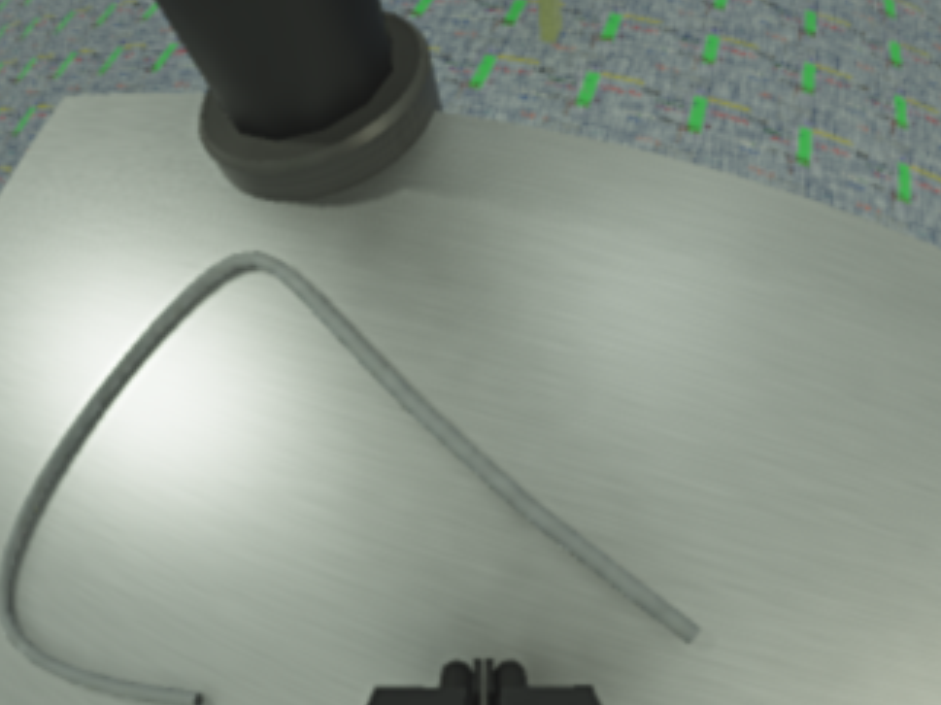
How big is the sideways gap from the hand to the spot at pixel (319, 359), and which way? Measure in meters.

0.050 meters to the left

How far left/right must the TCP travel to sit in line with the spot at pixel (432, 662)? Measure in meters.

0.013 meters to the left

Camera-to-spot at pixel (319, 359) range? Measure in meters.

about 0.189 meters

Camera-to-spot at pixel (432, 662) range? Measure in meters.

about 0.164 meters

